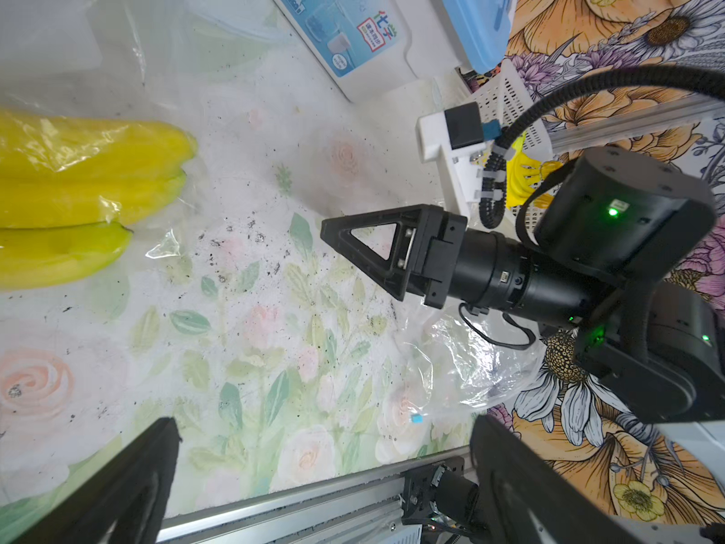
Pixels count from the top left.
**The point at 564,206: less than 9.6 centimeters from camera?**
no

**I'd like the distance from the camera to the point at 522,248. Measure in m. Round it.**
0.25 meters

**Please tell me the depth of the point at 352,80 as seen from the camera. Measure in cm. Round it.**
37 centimeters

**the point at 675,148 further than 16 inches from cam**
yes

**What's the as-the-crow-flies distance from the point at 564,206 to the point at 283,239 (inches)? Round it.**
10 inches

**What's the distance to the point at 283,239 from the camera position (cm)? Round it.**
32 centimeters

